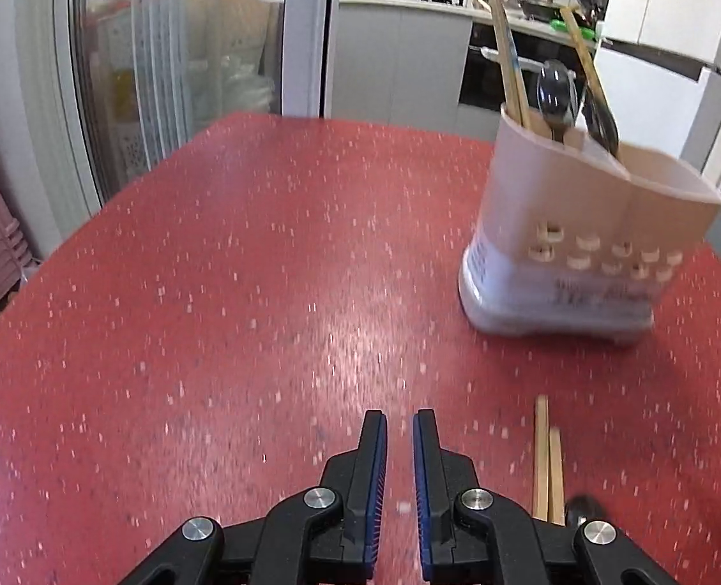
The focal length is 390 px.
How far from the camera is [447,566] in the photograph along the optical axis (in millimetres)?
60

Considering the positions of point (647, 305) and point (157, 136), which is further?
point (157, 136)

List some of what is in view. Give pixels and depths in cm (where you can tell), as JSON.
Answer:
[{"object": "beige utensil holder", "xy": [583, 222], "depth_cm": 18.8}, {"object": "glass-fronted cabinet", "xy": [174, 44]}, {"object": "red speckled table", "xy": [207, 298], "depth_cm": 26.7}]

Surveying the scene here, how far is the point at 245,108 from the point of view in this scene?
0.763m

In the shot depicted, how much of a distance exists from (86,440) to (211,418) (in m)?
0.083

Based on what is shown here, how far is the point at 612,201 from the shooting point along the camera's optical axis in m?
0.174

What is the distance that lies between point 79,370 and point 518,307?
11.63 inches

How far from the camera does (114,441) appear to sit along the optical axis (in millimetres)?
178

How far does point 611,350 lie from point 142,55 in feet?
2.938

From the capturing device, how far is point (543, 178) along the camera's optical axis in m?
0.177

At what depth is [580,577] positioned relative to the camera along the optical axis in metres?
0.052

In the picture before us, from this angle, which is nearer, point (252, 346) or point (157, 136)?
point (252, 346)

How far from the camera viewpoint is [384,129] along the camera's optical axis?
0.566m

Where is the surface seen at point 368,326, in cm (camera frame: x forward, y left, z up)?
(25.4, -0.5, -2.2)

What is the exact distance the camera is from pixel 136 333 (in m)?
0.239

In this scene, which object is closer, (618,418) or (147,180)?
(618,418)

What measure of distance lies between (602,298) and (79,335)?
0.365m

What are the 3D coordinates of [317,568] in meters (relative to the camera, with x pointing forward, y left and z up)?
(0.065, 0.010, -0.055)
